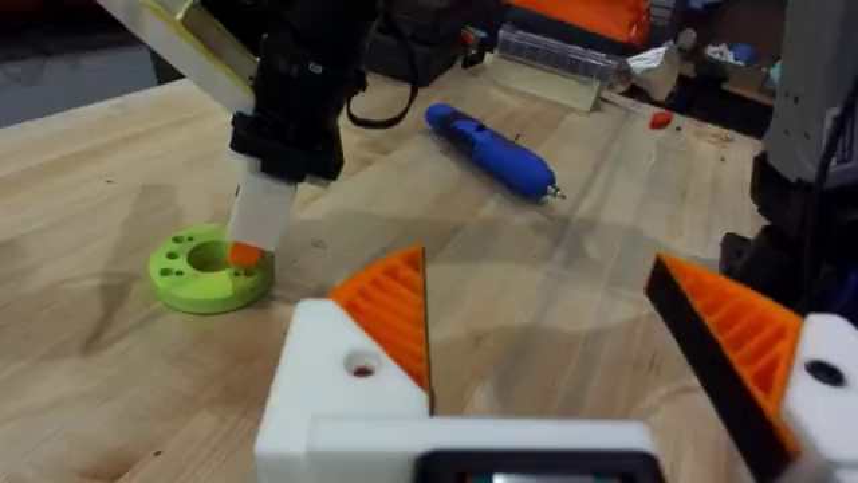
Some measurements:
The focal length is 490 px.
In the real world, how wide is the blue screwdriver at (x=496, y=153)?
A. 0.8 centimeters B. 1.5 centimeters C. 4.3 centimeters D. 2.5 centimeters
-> C.
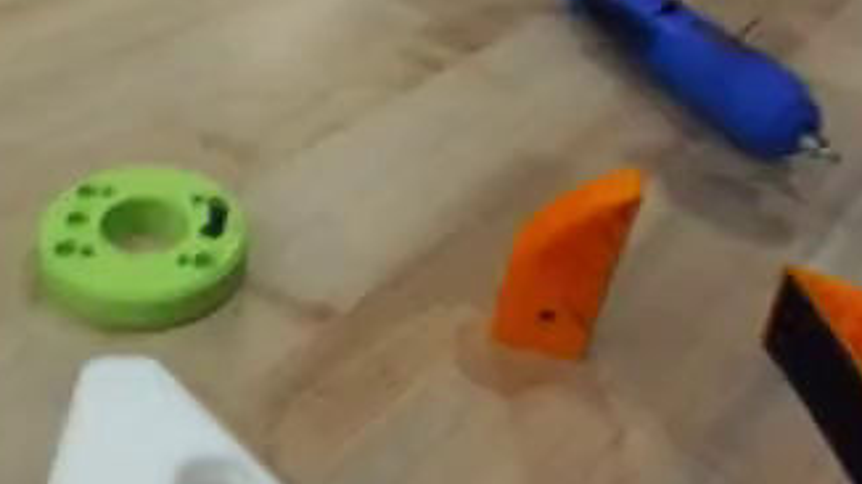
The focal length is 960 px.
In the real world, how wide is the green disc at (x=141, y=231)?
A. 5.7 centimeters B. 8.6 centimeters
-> B.
